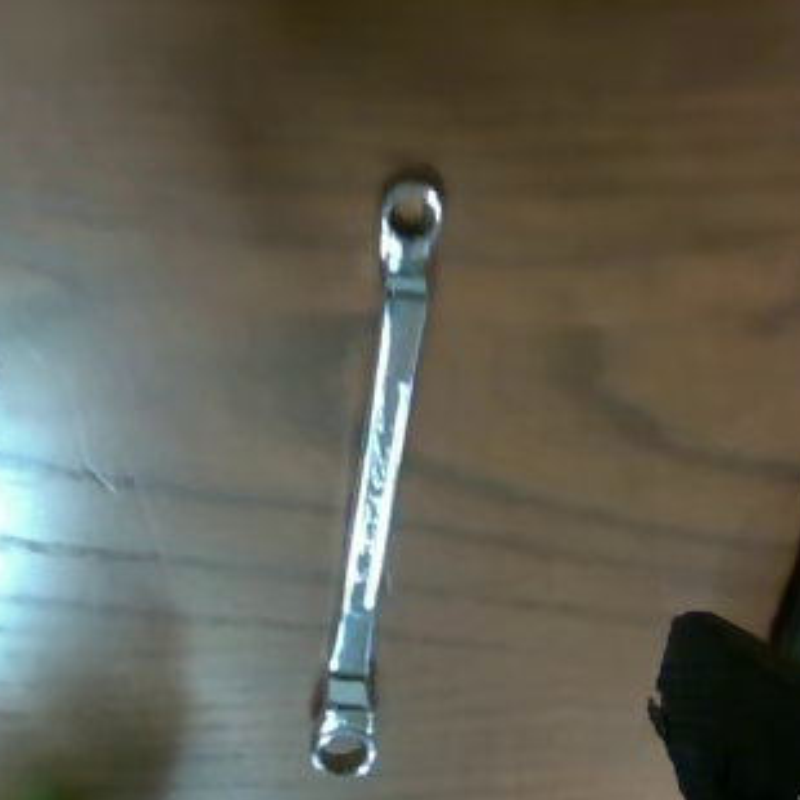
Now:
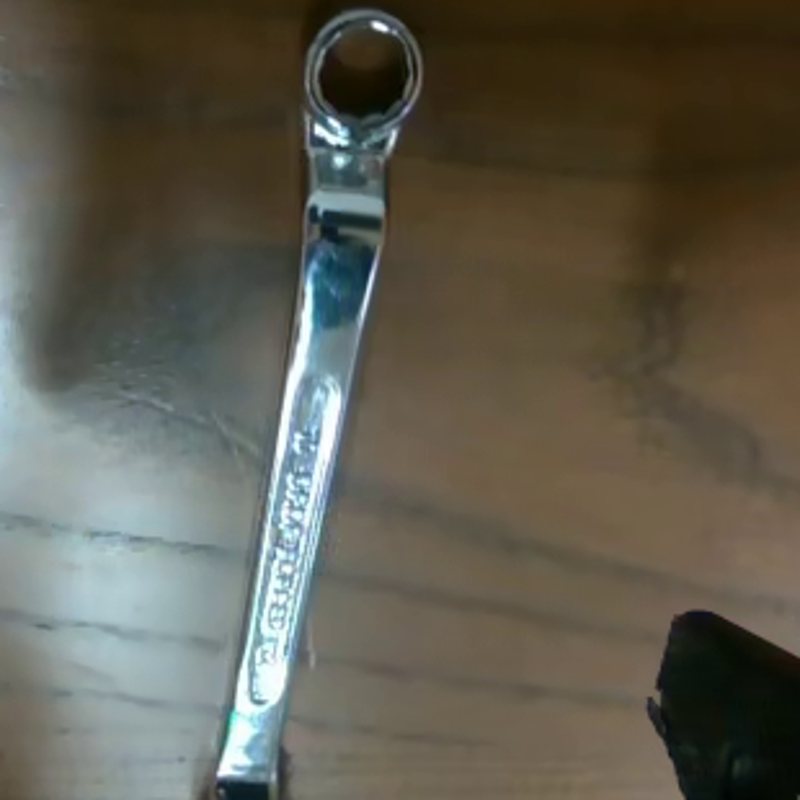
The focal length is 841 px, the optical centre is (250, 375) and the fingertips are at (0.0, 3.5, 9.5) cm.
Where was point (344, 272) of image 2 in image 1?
[405, 326]
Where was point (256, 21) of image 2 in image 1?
[348, 191]
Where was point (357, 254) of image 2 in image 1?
[412, 315]
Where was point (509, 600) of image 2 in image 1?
[512, 537]
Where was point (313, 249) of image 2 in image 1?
[389, 313]
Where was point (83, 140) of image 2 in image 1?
[249, 259]
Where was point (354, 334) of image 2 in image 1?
[413, 360]
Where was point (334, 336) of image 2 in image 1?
[402, 362]
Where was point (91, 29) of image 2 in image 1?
[253, 200]
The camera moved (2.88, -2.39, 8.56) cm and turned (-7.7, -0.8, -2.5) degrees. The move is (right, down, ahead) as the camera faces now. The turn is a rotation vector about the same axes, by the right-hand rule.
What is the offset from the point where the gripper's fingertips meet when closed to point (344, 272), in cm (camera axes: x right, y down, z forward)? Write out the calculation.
Match in image 1: (405, 326)
Lens distortion: small
Corrected for the turn = (405, 326) rotated by (7.7, 0.8, 2.5) degrees = (424, 218)
Shift in x = 424 - 344 = 80 px
Pixels from centre = 424 - 250 = 174 px
Depth = (focal length · move right - pixels from centre · move ahead) / shift = (841 · 2.88 - 174 · 8.56) / 80 = (2422.08 - 1489.44) / 80 = 932.64 / 80 = 11.7 cm
Right of the camera = (x - centre x) · depth / focal length = (344 - 250) · 11.7 / 841 = 1.3 cm
Down from the camera = (y - centre y) · depth / focal length = (272 - 375) · 11.7 / 841 = -1.4 cm
Offset = (right, down, depth) - fingertips = (1.3, -1.4, 11.7) - (0.0, 3.5, 9.5) = (1.3, -4.9, 2.2) cm
Between the fingers? no
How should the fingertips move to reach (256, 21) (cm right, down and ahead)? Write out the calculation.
Match in image 1: (348, 191)
Lens distortion: small
Corrected for the turn = (348, 191) rotated by (7.7, 0.8, 2.5) degrees = (375, 73)
Shift in x = 375 - 256 = 119 px
Pixels from centre = 375 - 250 = 125 px
Depth = (focal length · move right - pixels from centre · move ahead) / shift = (841 · 2.88 - 125 · 8.56) / 119 = (2422.08 - 1070) / 119 = 1352.08 / 119 = 11.4 cm
Right of the camera = (x - centre x) · depth / focal length = (256 - 250) · 11.4 / 841 = 0.1 cm
Down from the camera = (y - centre y) · depth / focal length = (21 - 375) · 11.4 / 841 = -4.8 cm
Offset = (right, down, depth) - fingertips = (0.1, -4.8, 11.4) - (0.0, 3.5, 9.5) = (0.1, -8.3, 1.9) cm
Between the fingers? no
